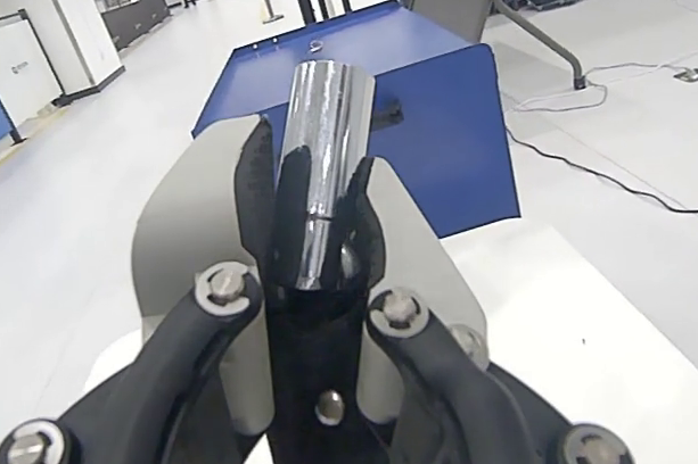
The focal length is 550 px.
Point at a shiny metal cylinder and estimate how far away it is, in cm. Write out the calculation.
Pixel: (331, 99)
Edge pixels: (306, 288), (336, 62)
Size in pixels = sqrt((336 - 306)**2 + (288 - 62)**2) = 228 px
Physical size ~ 5.0 cm
Depth = focal length * physical size / size in pixels = 550 * 5.0 / 228 = 12.1 cm
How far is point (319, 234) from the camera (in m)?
0.11
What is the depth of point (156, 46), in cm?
719.9
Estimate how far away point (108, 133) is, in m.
4.49
